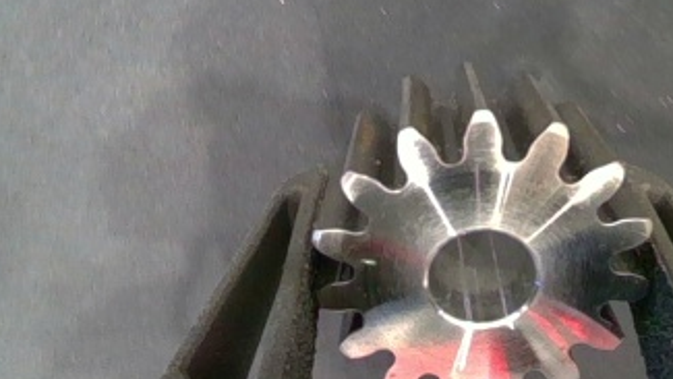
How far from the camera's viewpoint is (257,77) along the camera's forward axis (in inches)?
5.93

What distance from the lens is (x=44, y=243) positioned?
0.577 feet

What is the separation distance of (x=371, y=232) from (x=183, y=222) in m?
0.085

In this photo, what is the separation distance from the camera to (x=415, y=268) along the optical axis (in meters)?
0.096

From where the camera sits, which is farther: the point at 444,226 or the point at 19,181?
the point at 19,181

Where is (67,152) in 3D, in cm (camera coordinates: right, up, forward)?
(-6.2, 0.8, 16.4)

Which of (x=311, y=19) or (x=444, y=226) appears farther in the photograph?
(x=311, y=19)

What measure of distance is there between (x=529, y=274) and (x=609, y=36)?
0.069 m

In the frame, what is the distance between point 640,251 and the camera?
9.5cm

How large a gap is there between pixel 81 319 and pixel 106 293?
0.49 inches

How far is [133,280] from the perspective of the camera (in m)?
0.178

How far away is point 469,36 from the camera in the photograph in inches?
5.57

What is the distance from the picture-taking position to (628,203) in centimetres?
9.4

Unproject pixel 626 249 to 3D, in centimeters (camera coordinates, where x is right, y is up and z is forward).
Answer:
(4.1, -0.9, 9.2)

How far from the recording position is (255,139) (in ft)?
0.515

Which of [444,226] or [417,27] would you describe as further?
[417,27]

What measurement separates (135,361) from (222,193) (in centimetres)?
6.0

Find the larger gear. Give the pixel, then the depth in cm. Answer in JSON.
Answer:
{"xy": [483, 268], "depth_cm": 9.5}
